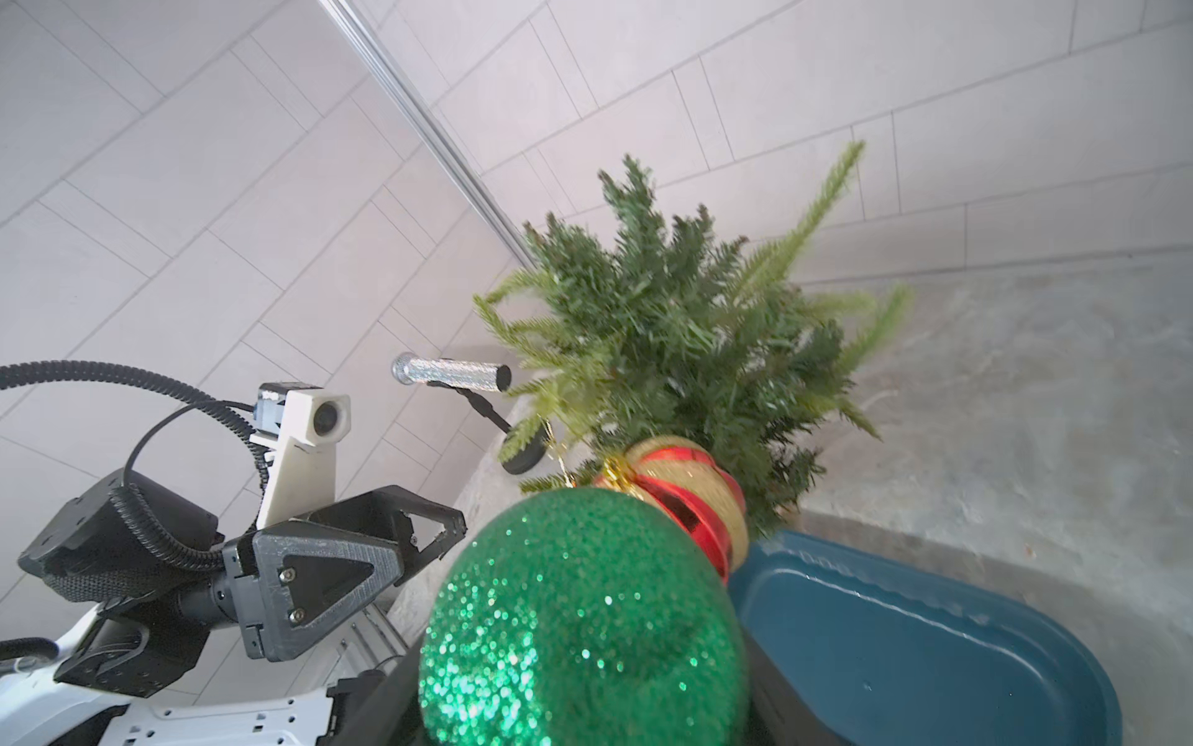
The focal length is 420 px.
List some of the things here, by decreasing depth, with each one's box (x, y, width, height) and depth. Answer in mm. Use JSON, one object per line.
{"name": "silver microphone", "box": [391, 352, 120, 40], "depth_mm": 672}
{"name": "blue plastic tray", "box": [729, 533, 393, 213], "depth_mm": 359}
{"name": "small artificial pine tree", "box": [475, 143, 434, 393], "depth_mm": 247}

